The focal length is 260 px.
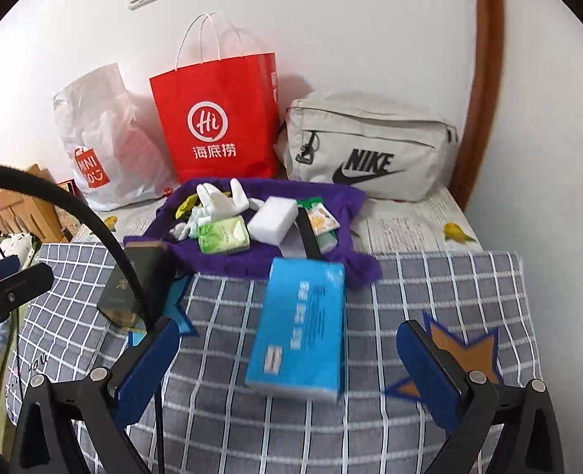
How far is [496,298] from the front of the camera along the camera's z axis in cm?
29.1

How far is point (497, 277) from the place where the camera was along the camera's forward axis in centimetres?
30.6

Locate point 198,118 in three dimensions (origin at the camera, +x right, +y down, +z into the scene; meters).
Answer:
(-0.179, -0.229, 0.432)

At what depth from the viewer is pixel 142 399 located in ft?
0.210

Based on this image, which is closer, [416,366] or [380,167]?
[416,366]

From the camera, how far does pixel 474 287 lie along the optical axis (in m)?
0.308

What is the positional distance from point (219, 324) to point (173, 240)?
0.188 metres

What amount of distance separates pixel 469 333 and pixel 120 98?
72.2cm

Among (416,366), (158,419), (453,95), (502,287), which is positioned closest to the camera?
(416,366)

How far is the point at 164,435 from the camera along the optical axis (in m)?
0.196

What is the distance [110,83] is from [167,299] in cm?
42.9

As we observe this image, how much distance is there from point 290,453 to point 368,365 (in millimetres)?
133

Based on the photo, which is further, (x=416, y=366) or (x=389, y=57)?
(x=389, y=57)

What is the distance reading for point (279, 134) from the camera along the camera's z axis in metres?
0.515

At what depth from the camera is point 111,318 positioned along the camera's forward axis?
0.906ft

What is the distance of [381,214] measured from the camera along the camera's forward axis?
0.458m

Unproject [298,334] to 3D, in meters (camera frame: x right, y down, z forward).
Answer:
(0.007, 0.094, 0.235)

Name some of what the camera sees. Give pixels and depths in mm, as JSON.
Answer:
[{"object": "white glove", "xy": [216, 201], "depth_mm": 398}, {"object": "black strap", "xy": [308, 235], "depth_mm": 400}, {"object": "white sponge", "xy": [272, 218], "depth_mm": 390}, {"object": "purple towel", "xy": [337, 196], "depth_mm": 455}, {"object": "green tissue pack", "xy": [223, 235], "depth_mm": 378}, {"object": "blue tissue pack", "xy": [300, 330], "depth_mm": 238}]
